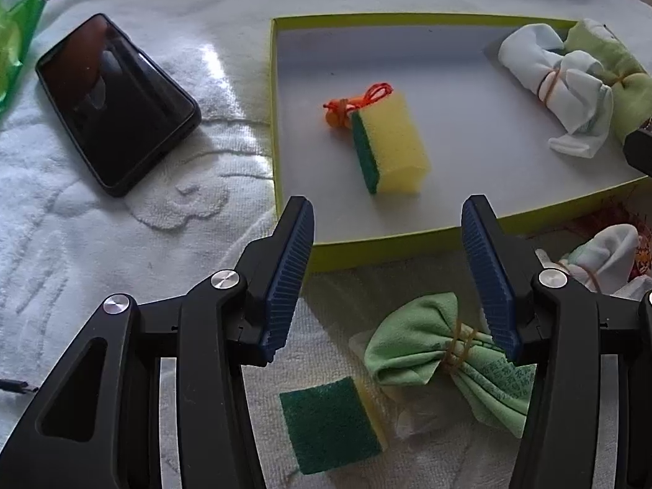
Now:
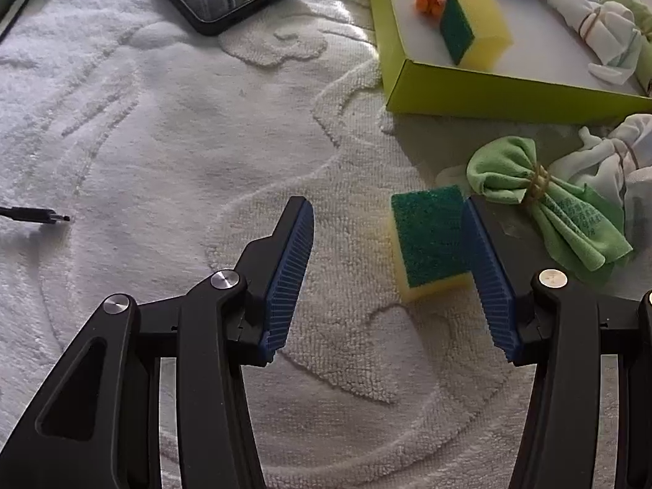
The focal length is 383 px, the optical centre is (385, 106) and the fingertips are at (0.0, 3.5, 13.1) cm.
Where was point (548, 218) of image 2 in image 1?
[470, 388]
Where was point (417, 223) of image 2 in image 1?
[304, 420]
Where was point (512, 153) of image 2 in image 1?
[422, 323]
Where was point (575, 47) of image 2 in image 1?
[534, 116]
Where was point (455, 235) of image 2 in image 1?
[343, 431]
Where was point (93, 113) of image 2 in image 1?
[36, 289]
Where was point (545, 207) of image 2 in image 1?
[465, 377]
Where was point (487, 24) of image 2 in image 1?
[396, 152]
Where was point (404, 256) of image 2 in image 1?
[295, 450]
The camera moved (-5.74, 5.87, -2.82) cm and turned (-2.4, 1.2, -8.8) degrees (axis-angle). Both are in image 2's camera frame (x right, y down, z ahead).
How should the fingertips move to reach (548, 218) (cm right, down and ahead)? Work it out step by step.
In image 1: (470, 388)
Lens distortion: too large to triangulate
Estimated depth ≈ 15.0 cm
Right of the camera ≈ 7.1 cm
Down from the camera ≈ 4.8 cm
Offset = (right, down, depth) - fingertips = (7.1, 4.8, 15.0) - (0.0, 3.5, 13.1) = (7.1, 1.3, 1.9) cm
Between the fingers? no
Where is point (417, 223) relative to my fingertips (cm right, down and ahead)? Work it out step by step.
In image 1: (304, 420)
Lens distortion: too large to triangulate
Estimated depth ≈ 12.9 cm
Right of the camera ≈ 1.1 cm
Down from the camera ≈ 4.1 cm
Offset = (right, down, depth) - fingertips = (1.1, 4.1, 12.9) - (0.0, 3.5, 13.1) = (1.1, 0.6, -0.2) cm
Between the fingers? yes
